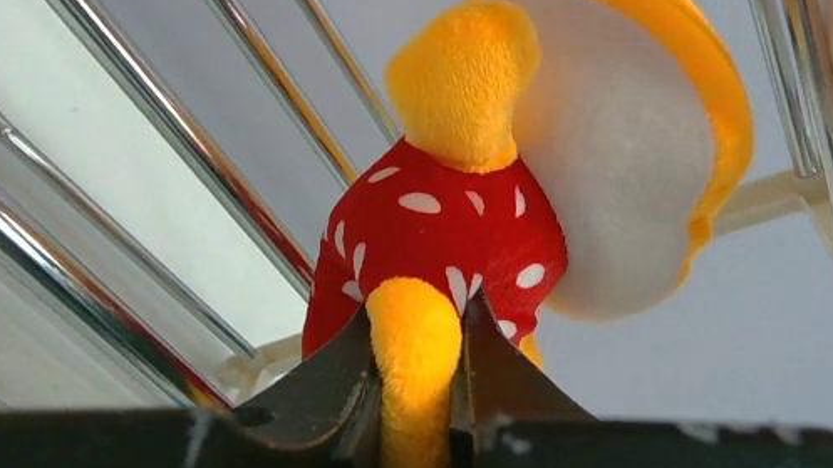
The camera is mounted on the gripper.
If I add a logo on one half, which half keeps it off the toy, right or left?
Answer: Left
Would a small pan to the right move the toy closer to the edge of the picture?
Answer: No
